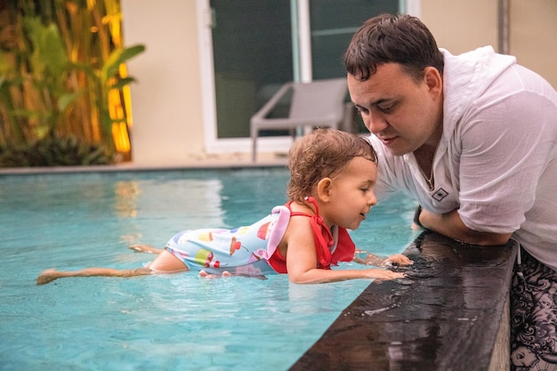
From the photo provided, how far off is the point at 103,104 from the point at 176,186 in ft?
12.5

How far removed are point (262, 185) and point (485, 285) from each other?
5234 millimetres

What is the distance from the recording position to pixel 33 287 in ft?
10.3

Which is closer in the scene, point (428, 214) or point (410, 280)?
point (410, 280)

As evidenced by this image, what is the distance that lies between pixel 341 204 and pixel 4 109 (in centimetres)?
1016

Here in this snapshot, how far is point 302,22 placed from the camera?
10.7m

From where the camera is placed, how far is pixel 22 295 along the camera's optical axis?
9.77 feet

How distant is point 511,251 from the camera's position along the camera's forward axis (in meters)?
2.64

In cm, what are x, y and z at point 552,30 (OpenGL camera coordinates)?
(364, 206, -947)

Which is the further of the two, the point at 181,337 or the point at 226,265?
the point at 226,265

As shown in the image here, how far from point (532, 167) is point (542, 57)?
307 inches

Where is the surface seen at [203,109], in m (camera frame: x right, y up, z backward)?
(-1.20, 1.21, -11.36)

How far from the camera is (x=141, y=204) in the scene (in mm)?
6434

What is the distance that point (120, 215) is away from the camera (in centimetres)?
571

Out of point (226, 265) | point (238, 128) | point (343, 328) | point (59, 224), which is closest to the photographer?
point (343, 328)

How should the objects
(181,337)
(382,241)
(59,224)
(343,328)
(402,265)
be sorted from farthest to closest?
(59,224) → (382,241) → (402,265) → (181,337) → (343,328)

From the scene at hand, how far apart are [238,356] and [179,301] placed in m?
0.74

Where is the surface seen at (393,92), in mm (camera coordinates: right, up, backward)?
(379, 304, -2338)

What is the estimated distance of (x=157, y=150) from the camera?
38.1 feet

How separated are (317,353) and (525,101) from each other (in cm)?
123

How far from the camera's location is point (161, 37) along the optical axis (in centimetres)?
1141

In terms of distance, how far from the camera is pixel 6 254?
13.7 feet
